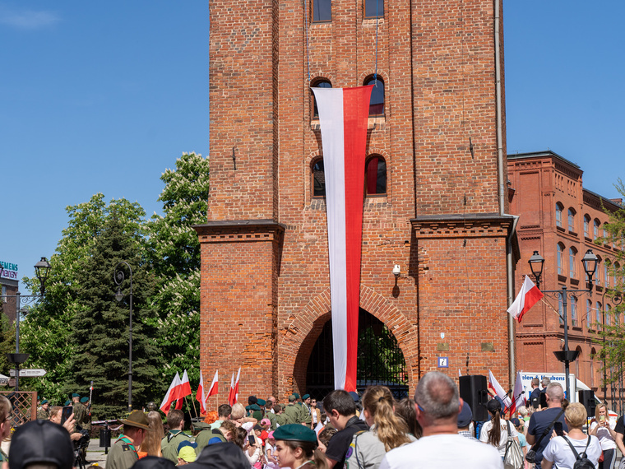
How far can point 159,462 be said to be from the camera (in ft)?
11.0

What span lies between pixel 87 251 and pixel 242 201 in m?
24.2

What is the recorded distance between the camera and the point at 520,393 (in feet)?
51.5

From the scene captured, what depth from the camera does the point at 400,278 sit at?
20.8m

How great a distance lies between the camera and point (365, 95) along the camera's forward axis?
20.5m

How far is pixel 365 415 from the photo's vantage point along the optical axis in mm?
6422

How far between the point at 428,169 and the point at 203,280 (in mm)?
6312

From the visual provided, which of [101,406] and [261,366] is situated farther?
[101,406]

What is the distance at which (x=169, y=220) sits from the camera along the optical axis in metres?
40.0

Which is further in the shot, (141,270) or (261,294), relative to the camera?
(141,270)

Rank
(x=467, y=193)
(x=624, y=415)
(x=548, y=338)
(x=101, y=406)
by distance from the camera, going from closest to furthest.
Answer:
(x=624, y=415)
(x=467, y=193)
(x=101, y=406)
(x=548, y=338)

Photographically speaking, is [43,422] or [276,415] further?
[276,415]

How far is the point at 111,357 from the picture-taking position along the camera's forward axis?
36827mm

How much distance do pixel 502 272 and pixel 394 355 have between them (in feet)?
18.3

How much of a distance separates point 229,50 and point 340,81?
9.83 ft

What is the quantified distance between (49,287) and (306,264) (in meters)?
25.0

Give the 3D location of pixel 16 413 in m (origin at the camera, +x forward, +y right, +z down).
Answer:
(17.45, -6.27, 3.78)

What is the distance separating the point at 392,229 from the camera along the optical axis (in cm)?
2105

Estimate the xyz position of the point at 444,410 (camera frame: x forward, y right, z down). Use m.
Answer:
(3.98, 0.63, 0.84)

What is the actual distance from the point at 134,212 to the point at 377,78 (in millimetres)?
26204

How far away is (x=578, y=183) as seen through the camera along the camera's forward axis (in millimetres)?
61140

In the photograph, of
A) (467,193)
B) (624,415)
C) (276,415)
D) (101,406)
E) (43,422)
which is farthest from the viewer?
(101,406)

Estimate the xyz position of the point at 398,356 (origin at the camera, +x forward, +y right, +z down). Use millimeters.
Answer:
(23793, 2457, 3493)
